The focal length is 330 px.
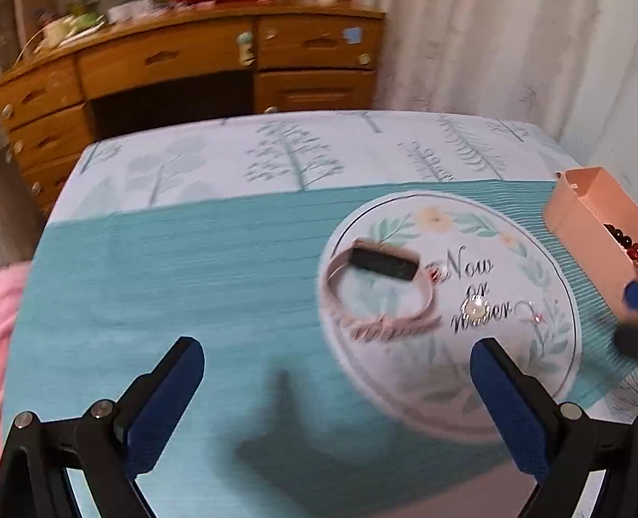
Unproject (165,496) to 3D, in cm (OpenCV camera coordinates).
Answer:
(-7.8, 11.8, 11.5)

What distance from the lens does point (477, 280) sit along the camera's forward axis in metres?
0.212

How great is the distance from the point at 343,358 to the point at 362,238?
92mm

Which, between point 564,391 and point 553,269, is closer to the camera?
point 564,391

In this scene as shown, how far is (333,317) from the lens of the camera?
18.9cm

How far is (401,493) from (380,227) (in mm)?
179

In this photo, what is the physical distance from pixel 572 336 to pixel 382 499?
177 mm

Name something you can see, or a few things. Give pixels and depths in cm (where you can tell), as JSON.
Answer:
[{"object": "round printed circle", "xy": [536, 357], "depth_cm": 17.3}, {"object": "small ring", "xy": [529, 313]}, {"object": "wooden desk", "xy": [209, 60], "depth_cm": 68.6}, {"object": "peach box", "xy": [578, 214], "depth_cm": 21.6}]

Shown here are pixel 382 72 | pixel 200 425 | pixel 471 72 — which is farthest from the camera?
pixel 382 72

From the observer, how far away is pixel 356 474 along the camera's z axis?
13.2cm

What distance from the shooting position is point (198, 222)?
23.1 cm

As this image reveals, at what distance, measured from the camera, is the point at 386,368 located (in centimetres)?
17.0

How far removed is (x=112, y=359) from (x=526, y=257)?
30.8cm

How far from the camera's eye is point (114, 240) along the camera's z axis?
8.45 inches

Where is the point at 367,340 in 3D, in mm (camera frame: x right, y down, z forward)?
(28, 47, 181)

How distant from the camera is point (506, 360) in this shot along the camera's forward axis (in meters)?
0.087

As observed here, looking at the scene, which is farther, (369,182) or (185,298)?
(369,182)

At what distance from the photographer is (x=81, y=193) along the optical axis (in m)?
0.248
